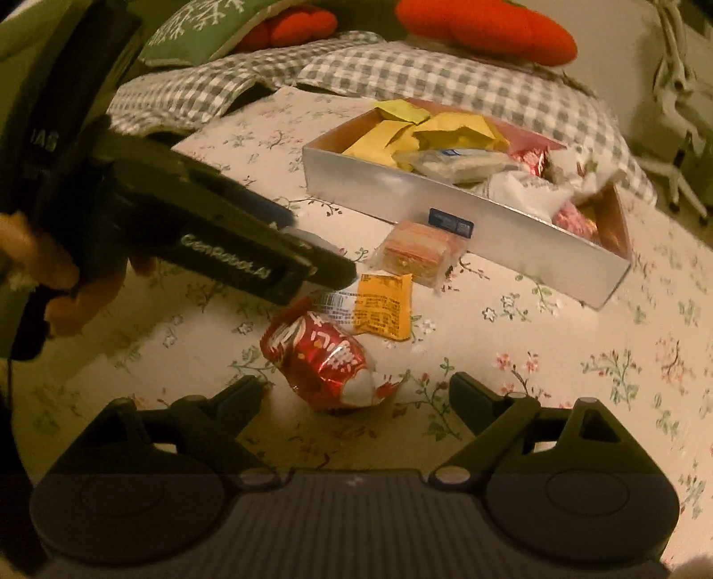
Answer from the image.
Prompt: Say whether the surface at (209, 287) sits closer to the lens than the surface at (92, 206) does. True or false?
Response: false

Prompt: Say whether the surface at (424, 83) sits closer to the lens than the surface at (496, 328) does. True or false?
Response: false

Prompt: Say whether the surface at (165, 320) sits closer to the lens than the surface at (166, 114) does. True or false?
Response: true

